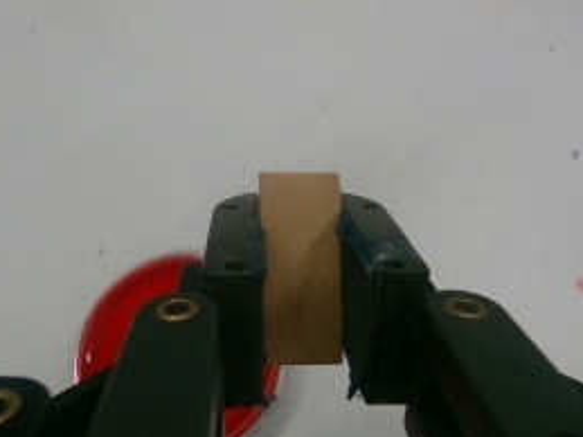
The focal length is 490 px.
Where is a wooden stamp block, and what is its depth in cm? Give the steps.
Location: (302, 266)
Opposite edges: (300, 174), (300, 363)
Apparent size = 363 - 174 = 189 px
Real size ≈ 3.9 cm
Depth = focal length * real size / apparent size = 490 * 3.9 / 189 = 10.1 cm
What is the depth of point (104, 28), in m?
0.255
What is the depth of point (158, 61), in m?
0.244
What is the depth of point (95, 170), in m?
0.226
